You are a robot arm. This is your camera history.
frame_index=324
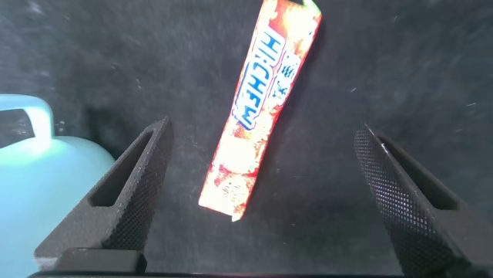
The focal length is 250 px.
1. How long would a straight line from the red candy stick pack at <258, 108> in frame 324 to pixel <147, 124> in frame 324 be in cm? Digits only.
7.6
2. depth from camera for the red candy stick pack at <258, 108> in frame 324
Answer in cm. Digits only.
13.5
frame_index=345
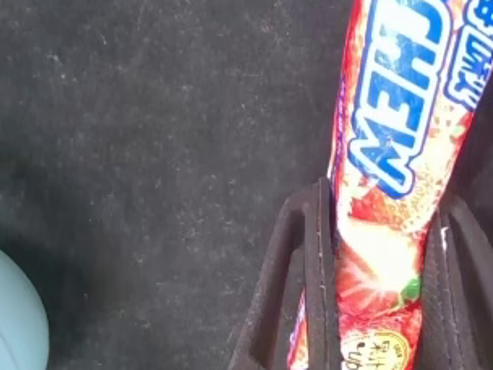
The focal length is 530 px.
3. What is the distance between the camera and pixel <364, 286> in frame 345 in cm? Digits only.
11.0
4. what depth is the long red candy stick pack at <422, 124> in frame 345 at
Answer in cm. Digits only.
9.5
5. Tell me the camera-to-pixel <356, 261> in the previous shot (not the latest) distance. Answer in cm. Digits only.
17.6
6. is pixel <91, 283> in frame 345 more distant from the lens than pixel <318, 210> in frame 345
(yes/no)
yes
